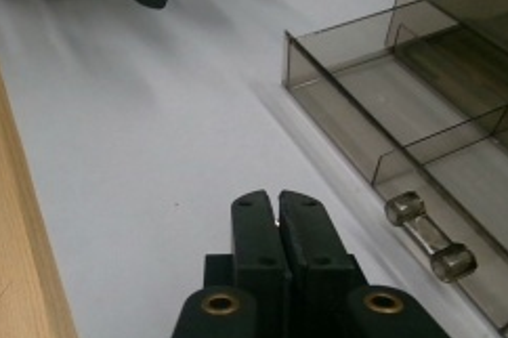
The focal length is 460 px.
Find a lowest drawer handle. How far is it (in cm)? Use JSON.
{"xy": [452, 259], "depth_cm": 14.7}
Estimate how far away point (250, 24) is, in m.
0.273
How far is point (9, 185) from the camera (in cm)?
22.0
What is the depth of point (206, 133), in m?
0.212
